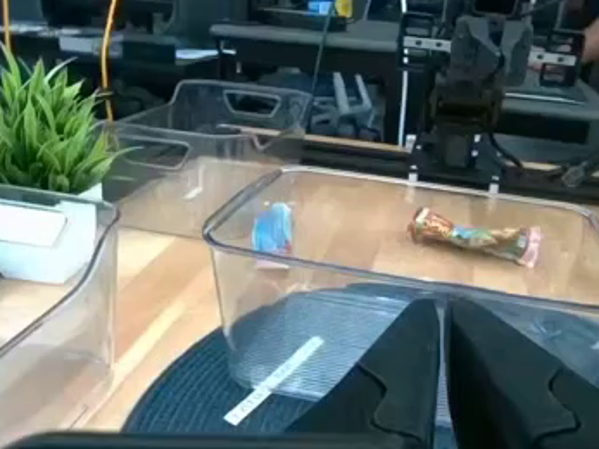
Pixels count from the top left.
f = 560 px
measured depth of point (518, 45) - 50.1 cm
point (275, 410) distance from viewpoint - 33.8 cm
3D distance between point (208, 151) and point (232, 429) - 29.2 cm
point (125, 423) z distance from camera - 32.8 cm
